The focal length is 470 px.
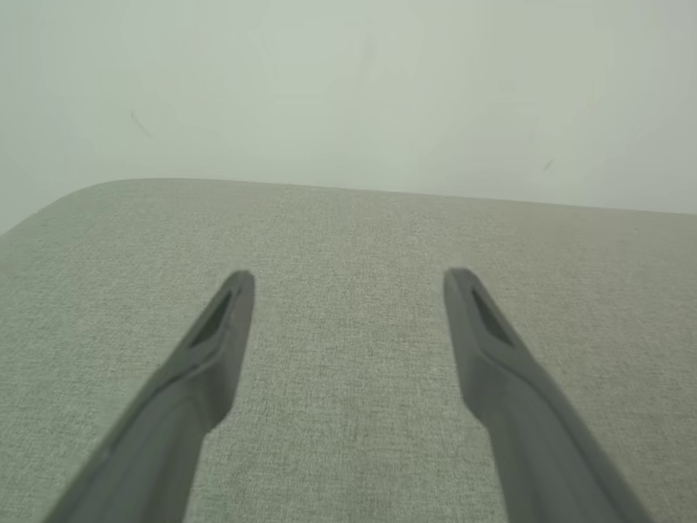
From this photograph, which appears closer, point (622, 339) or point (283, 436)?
point (283, 436)

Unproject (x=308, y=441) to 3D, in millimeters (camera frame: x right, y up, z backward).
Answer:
(-19, -87, -221)

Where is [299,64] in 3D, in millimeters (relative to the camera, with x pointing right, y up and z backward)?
(-63, 256, -601)

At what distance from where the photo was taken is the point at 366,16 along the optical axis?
0.573 metres

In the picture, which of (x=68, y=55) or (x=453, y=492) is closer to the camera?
(x=453, y=492)

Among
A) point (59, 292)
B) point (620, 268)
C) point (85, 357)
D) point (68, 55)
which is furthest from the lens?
point (68, 55)

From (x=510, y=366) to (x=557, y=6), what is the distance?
0.628m

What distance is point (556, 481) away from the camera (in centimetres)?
6.3

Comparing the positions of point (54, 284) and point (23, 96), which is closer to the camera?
point (54, 284)

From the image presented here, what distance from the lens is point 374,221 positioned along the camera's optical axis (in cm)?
41.3

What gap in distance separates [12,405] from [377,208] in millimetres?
320

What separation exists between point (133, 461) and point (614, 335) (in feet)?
0.990

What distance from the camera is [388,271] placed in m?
0.338

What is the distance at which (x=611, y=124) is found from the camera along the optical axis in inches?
24.58

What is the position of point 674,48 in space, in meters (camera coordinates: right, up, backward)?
(0.413, 0.271, -0.577)

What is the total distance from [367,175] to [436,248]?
31.9cm

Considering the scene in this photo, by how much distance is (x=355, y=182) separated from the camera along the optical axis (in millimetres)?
675

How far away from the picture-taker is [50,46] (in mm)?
596

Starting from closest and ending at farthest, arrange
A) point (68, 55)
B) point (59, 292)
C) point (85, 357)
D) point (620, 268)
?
point (85, 357), point (59, 292), point (620, 268), point (68, 55)

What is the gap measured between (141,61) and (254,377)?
0.531 m

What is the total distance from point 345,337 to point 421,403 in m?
0.061

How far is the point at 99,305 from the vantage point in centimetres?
29.7

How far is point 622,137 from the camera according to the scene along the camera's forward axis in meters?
0.632
